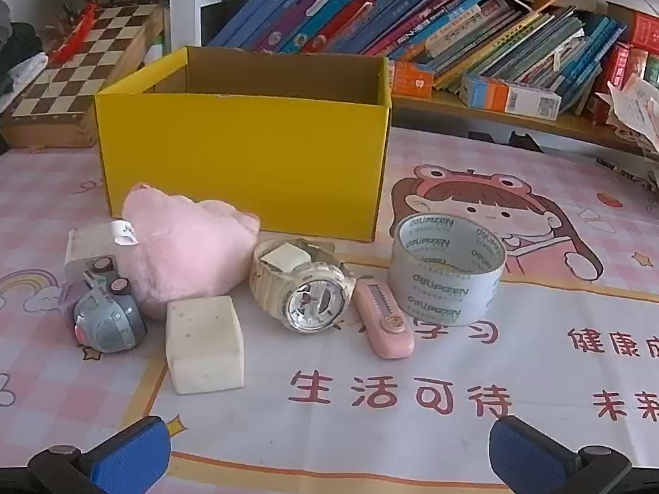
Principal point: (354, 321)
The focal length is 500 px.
Estimate where the watch is relative to the camera in 3D, returning x, y, z in mm with axes x right, y down, z forward. (-13, -10, 298)
With the camera at the origin and axes x right, y down, z forward, what are the coordinates of the pink clip in mm? (34, 10, 312)
